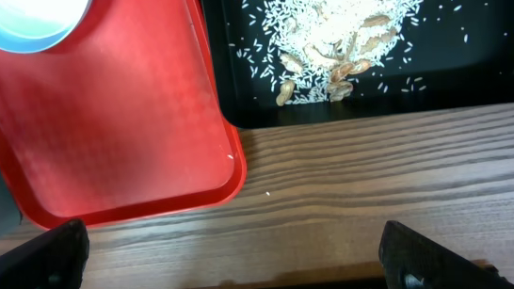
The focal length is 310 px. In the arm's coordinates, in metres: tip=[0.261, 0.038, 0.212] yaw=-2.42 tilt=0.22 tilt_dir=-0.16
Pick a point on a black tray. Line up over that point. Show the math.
Black tray: at (479, 72)
Going straight down, the gripper lands at: (265, 101)
Offset right in the image ≈ 0.186 m
Offset up in the image ≈ 0.032 m
Image right, in the arm's axes = (cos(yaw), sin(yaw)) = (cos(-2.42), sin(-2.42)) = (-0.751, -0.661)
Image up, in the arm's axes = (-sin(yaw), cos(yaw)) = (0.661, -0.751)
Move = offset right * image right + offset up * image up = 0.186 * (-0.751, -0.661) + 0.032 * (0.661, -0.751) = (-0.119, -0.147) m
New position = tip + move = (0.261, 0.038) + (-0.119, -0.147) = (0.142, -0.109) m
Distance to move = sqrt((-0.119)^2 + (-0.147)^2) = 0.189 m
Lined up before moving (within 0.02 m)? 0.189 >= 0.02, so no
